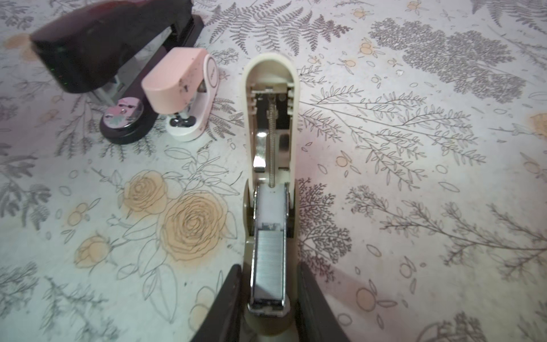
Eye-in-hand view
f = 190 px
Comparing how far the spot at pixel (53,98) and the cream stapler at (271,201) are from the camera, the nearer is the cream stapler at (271,201).
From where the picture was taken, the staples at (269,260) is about 8.5 centimetres away.
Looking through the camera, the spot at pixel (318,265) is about 10.1 centimetres away.
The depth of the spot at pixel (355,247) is 10.4 centimetres.
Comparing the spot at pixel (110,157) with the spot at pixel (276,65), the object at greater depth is the spot at pixel (110,157).
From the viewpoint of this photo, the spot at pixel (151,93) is 10.8 centimetres away.
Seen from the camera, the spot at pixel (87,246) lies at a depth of 11.0 centimetres.
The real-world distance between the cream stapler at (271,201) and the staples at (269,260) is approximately 2.5 centimetres.
